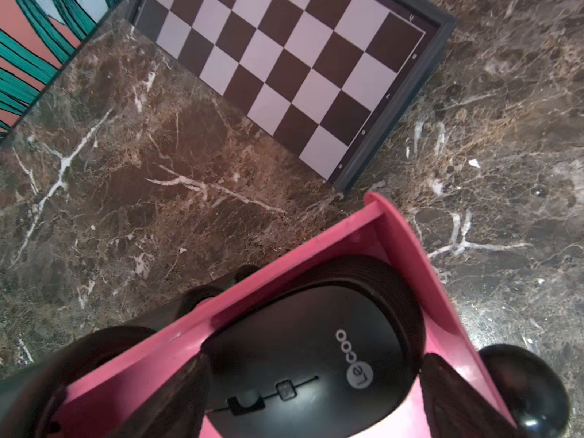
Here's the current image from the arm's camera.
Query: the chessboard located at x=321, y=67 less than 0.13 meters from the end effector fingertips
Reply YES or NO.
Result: NO
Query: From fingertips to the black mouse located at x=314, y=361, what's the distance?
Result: 1.1 centimeters
